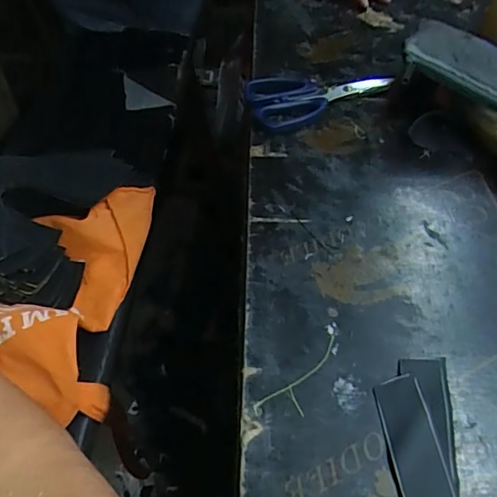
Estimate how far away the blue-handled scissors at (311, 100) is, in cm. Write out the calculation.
Edges: (244, 88), (390, 86)
True size parallel to the image plane ≈ 15.4 cm
Size in pixels = sqrt((390 - 244)^2 + (88 - 86)^2) = 146 px
Focal length ≈ 480 px
Distance = focal length * true size / size in pixels = 480 * 15.4 / 146 = 50.6 cm
